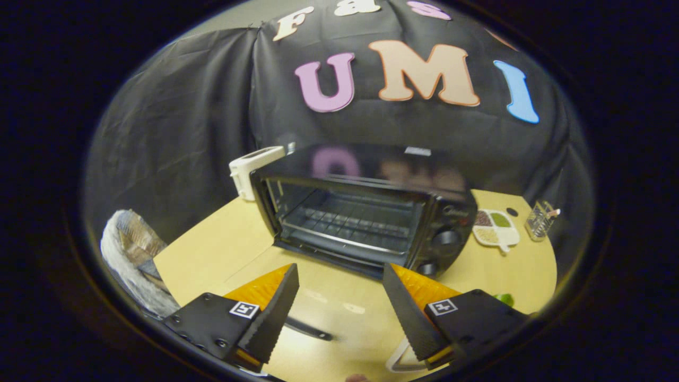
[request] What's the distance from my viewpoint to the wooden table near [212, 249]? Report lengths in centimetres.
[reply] 35 cm
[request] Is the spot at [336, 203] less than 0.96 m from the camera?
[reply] Yep
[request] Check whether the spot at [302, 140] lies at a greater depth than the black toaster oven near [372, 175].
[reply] Yep
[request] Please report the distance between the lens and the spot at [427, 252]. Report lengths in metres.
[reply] 0.19 m
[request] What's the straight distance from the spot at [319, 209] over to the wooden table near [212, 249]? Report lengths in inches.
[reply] 13 in
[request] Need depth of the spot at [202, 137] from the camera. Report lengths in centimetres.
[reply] 56 cm
